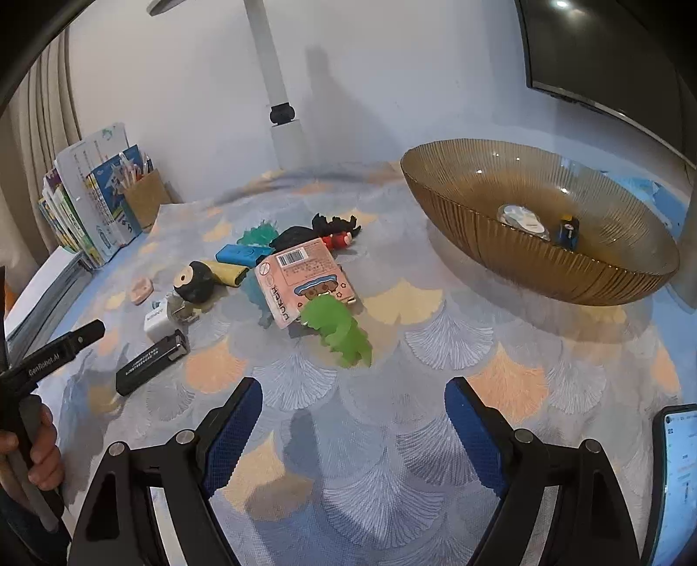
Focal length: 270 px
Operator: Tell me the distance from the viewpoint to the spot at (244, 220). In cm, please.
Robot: 31.8 centimetres from the camera.
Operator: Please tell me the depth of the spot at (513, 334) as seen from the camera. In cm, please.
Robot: It's 15.1 centimetres away.
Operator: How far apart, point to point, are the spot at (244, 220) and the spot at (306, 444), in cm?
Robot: Around 29.0 centimetres.
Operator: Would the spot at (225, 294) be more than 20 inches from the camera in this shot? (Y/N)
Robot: N
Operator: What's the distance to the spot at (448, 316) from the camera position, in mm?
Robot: Its depth is about 172 millimetres.
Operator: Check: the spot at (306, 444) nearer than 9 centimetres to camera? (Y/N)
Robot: N
